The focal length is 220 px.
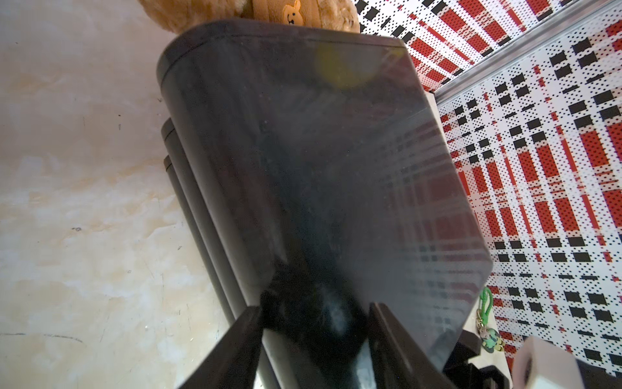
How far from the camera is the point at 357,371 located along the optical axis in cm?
8.5

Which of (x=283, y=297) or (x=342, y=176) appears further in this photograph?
(x=342, y=176)

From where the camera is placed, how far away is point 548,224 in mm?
502

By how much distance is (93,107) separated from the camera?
0.680 ft

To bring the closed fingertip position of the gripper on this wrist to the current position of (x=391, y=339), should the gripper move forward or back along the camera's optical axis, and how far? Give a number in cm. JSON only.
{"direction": "back", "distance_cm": 2.5}

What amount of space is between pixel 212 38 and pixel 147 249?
0.626 ft

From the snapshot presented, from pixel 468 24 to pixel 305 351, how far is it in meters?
0.621

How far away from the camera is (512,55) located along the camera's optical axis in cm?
51.9

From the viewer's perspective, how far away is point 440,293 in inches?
5.30

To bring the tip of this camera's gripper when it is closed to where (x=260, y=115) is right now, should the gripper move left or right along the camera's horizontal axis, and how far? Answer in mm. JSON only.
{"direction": "left", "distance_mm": 24}

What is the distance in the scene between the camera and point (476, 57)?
0.539m

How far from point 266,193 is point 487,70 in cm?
72.4

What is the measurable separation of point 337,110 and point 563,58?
661mm

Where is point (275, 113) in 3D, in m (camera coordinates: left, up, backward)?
(0.018, 0.035, -0.104)

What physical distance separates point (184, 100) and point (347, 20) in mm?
268

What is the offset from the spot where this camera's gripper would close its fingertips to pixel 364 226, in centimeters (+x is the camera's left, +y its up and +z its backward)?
(-2.7, 3.4, -1.9)

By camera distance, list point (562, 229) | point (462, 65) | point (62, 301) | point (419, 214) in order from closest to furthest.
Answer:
1. point (419, 214)
2. point (62, 301)
3. point (562, 229)
4. point (462, 65)

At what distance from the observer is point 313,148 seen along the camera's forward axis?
0.110 metres

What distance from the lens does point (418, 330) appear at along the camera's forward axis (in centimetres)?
11.1

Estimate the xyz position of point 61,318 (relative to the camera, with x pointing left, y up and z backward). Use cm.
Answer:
(19.5, -9.1, -16.8)

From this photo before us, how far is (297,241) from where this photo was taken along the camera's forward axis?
8.9 centimetres

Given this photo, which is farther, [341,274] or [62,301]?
[62,301]

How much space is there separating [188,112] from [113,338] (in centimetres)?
19.9

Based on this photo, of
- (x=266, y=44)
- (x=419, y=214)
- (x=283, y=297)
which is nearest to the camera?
(x=283, y=297)

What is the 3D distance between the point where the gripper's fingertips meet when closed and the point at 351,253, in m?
0.030

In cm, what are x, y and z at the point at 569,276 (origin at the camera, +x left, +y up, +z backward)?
(-56.6, -17.4, -48.0)

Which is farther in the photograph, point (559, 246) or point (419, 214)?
point (559, 246)
